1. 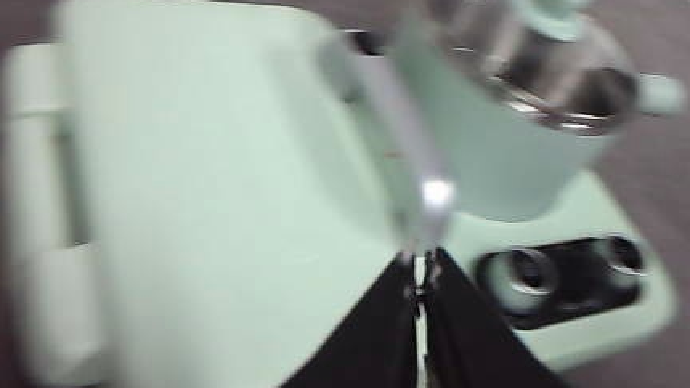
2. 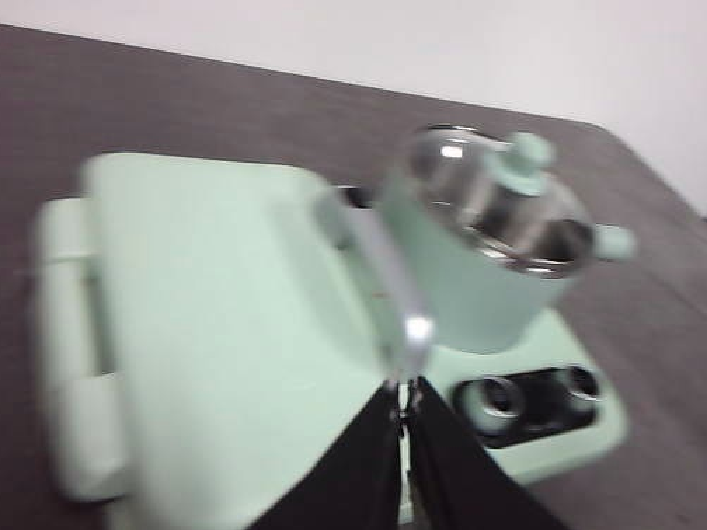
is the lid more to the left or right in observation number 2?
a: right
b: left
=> a
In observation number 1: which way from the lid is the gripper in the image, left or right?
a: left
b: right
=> a
